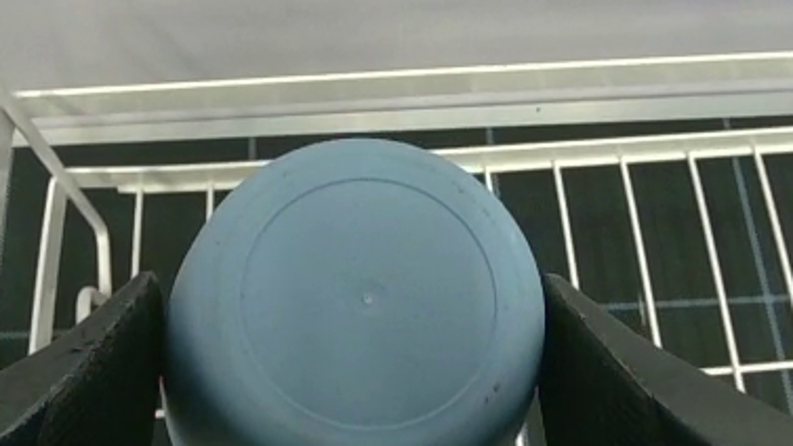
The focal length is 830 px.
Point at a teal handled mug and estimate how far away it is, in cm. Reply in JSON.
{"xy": [356, 314], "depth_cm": 11.7}
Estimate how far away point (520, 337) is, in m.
0.12
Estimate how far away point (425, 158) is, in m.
0.13
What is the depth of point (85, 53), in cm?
32.3
